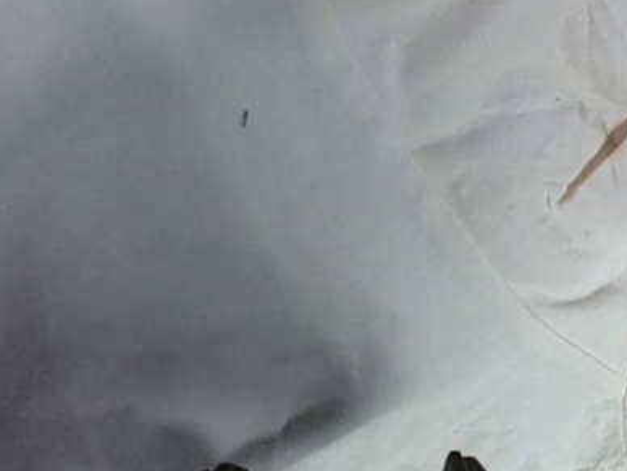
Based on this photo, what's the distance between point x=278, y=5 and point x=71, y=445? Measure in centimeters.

9.0

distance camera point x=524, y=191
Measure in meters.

0.111

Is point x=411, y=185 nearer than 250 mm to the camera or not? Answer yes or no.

Yes.

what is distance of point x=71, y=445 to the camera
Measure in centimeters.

9.7

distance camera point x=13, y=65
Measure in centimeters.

7.6

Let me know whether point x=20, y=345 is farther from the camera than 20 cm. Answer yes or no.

No.

